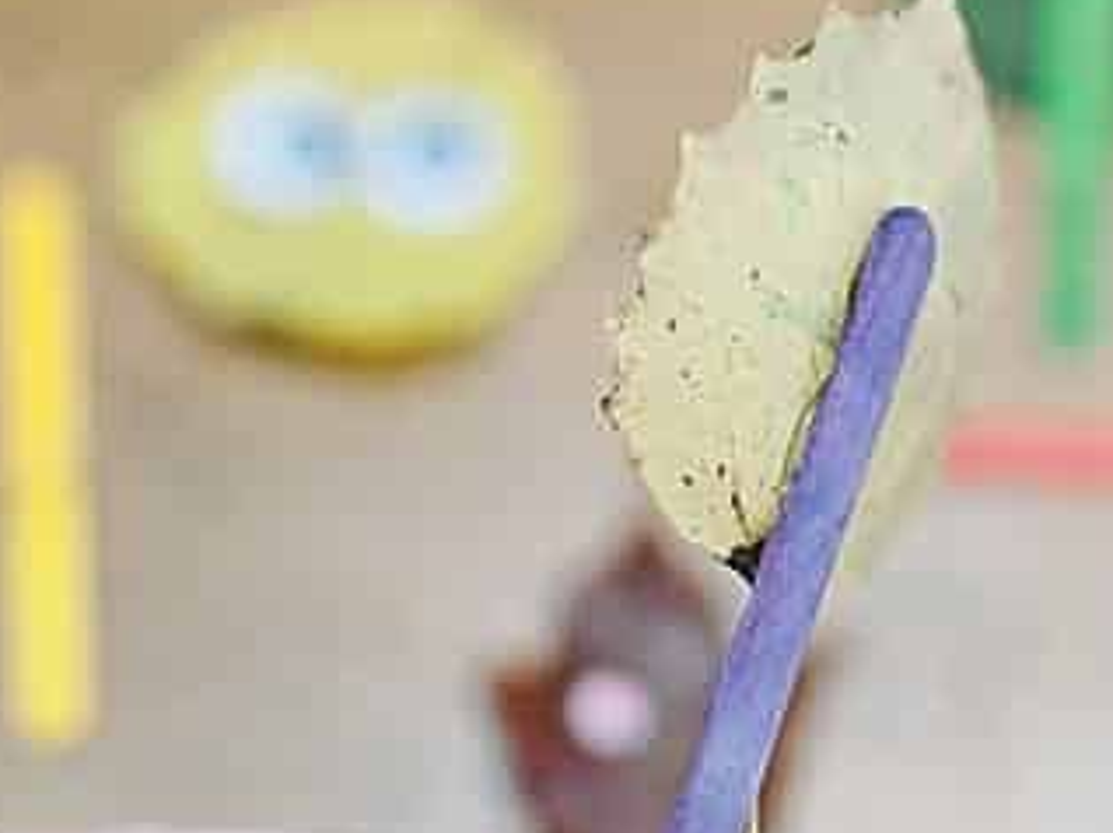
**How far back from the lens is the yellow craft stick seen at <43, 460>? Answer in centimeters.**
89.9

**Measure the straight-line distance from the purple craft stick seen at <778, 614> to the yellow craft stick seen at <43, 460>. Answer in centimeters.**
28.0

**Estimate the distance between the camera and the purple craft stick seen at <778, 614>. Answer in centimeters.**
65.5

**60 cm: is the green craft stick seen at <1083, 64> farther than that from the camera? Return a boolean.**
True

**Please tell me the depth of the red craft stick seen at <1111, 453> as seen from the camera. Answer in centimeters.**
89.7

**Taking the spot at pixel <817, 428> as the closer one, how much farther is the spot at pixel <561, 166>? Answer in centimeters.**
27.5

